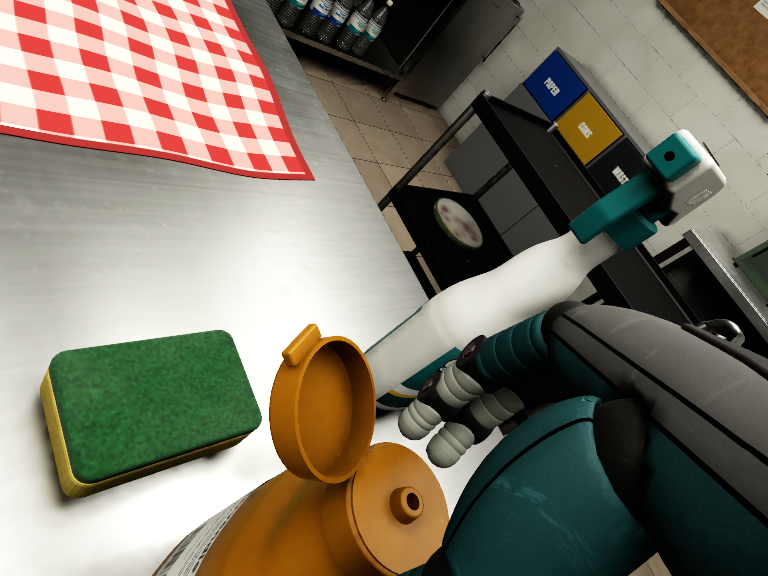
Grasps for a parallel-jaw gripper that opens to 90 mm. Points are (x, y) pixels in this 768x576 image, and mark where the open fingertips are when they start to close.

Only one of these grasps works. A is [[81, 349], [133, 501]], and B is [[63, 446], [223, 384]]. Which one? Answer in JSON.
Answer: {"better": "A", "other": "too_narrow"}

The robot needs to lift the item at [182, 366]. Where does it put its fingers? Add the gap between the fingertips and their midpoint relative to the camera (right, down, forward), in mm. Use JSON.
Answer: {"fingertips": [[191, 331], [231, 470]], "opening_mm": 90, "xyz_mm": [-105, 66, 292]}

